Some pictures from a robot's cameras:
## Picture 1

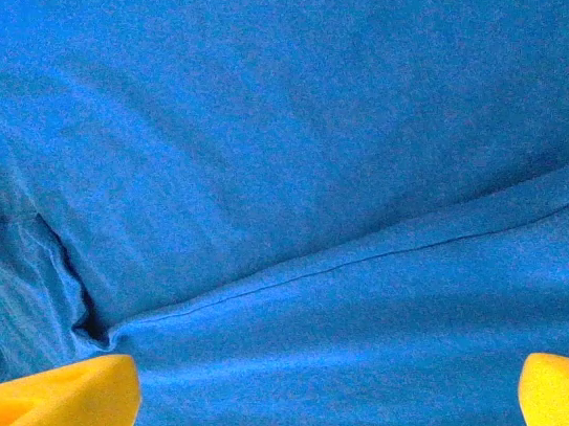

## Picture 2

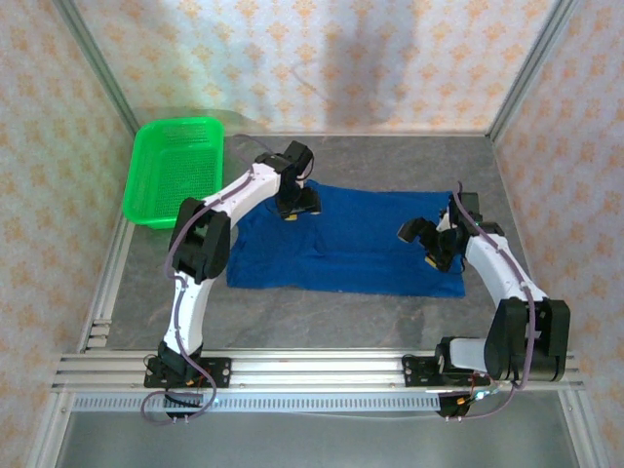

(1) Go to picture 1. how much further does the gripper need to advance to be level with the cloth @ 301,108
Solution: 10.3 cm in the pointing direction.
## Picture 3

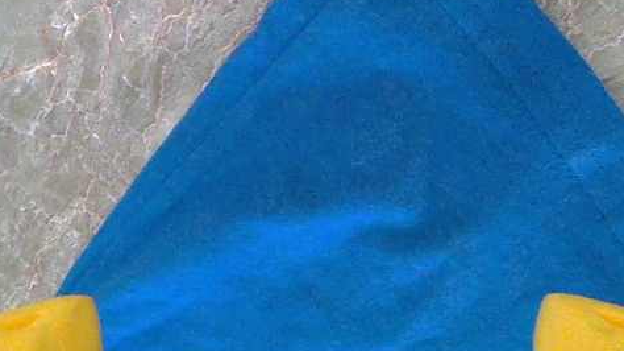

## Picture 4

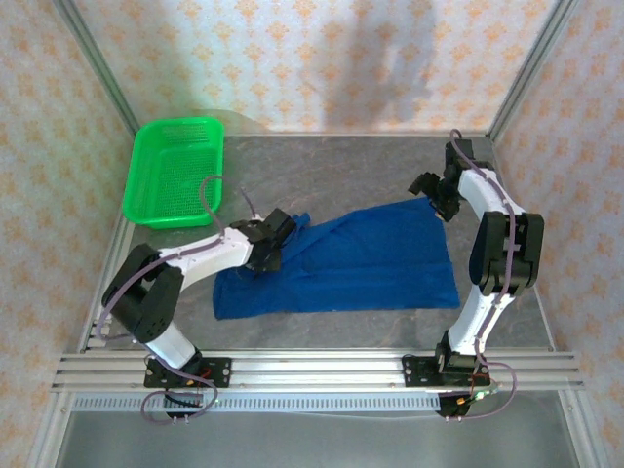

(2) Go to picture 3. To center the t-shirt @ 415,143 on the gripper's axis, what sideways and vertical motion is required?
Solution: Roughly 2.9 cm right and 0.2 cm up.
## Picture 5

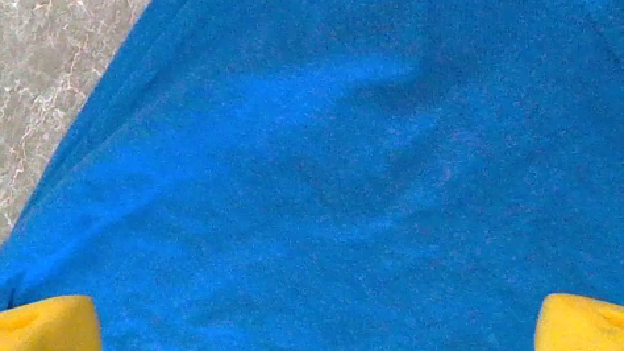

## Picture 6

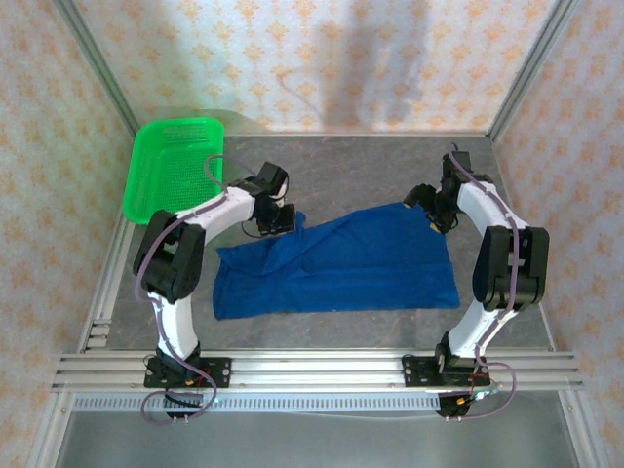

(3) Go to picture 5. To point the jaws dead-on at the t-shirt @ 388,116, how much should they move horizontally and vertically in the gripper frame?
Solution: Roughly 2.1 cm right and 0.9 cm up.
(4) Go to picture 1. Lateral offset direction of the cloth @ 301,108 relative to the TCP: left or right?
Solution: I'm going with left.
